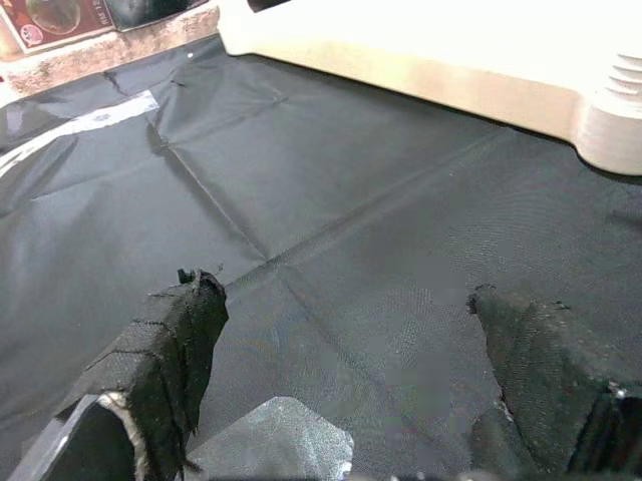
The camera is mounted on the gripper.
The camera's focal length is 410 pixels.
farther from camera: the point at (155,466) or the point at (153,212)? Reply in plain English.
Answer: I think the point at (153,212).
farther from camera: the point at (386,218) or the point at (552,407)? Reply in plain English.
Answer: I think the point at (386,218).
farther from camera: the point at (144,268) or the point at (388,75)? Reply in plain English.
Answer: I think the point at (388,75).
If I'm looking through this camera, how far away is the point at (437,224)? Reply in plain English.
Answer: I'd say 21 cm.
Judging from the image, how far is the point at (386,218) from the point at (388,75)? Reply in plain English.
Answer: Estimated: 18 cm.
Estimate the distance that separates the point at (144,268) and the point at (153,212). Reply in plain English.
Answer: I get 6 cm.
